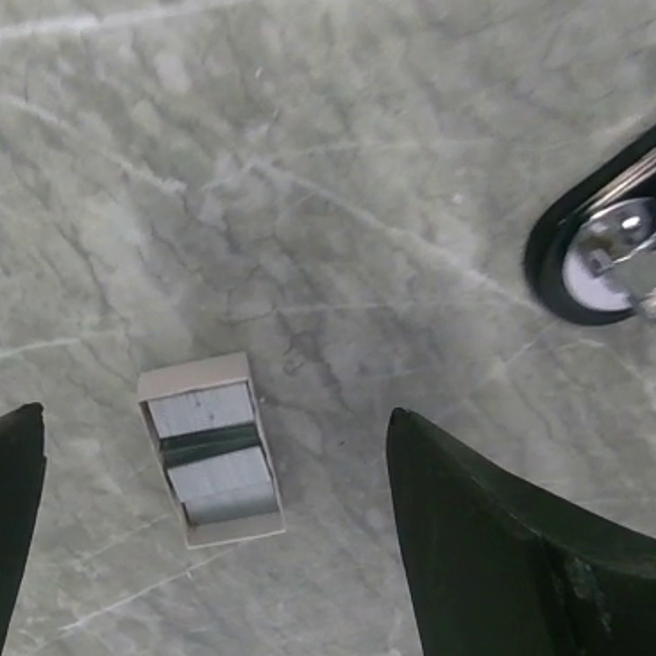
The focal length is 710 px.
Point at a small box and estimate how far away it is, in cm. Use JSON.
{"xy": [197, 406], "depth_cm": 18.2}
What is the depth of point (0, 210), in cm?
17.0
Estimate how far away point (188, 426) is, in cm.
18.5
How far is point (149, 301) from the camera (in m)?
0.183
